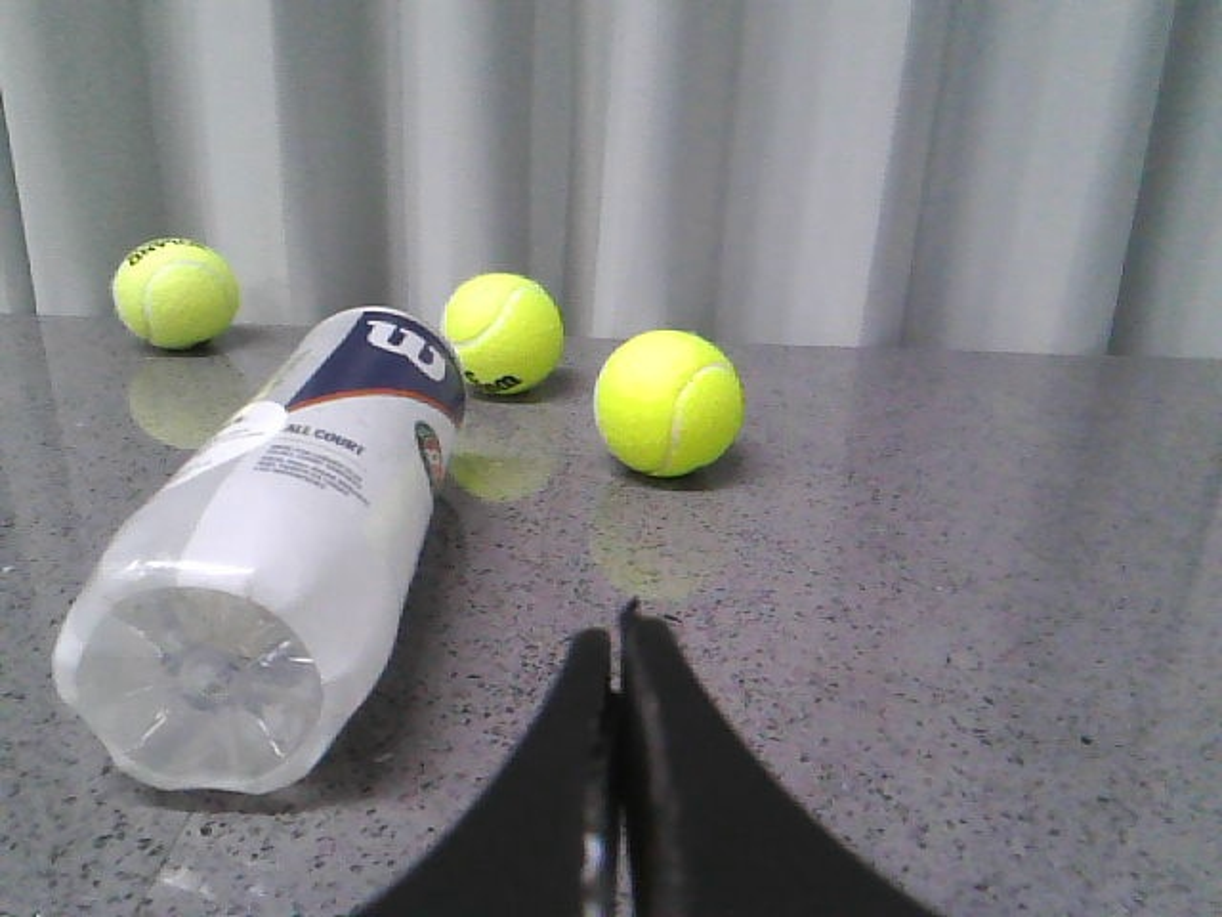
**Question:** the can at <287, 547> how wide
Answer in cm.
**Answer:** Approximately 7.4 centimetres.

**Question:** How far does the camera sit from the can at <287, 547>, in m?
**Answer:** The depth is 0.227 metres.

